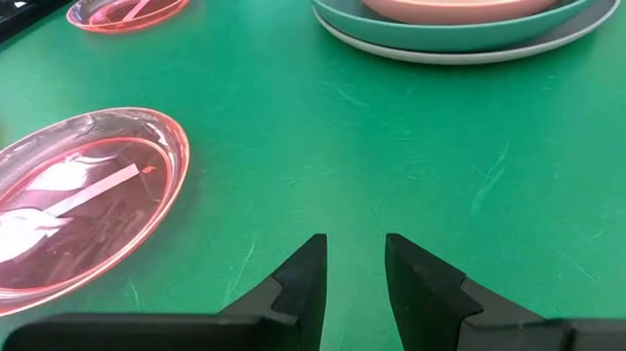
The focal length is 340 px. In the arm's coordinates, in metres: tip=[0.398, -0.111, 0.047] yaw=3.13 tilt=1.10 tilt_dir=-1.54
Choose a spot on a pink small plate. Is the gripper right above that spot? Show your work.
Pink small plate: pixel (74, 206)
Where the gripper would land: (356, 308)
Gap right in the image ≈ -0.166 m
Gap up in the image ≈ 0.067 m
Image right, in the arm's axes = (cos(yaw), sin(yaw)) = (cos(3.13), sin(3.13)) = (-1.000, 0.012)
Image up, in the arm's axes = (-sin(yaw), cos(yaw)) = (-0.012, -1.000)
Move = gap right × image right + gap up × image up = -0.166 × (-1.000, 0.012) + 0.067 × (-0.012, -1.000) = (0.165, -0.069) m
Goal = tip + move = (0.398, -0.111) + (0.165, -0.069) = (0.563, -0.180) m
Length of the move = √(0.165² + (-0.069)²) = 0.179 m
Lined up (within 0.02 m)? 0.179 ≥ 0.02, so no
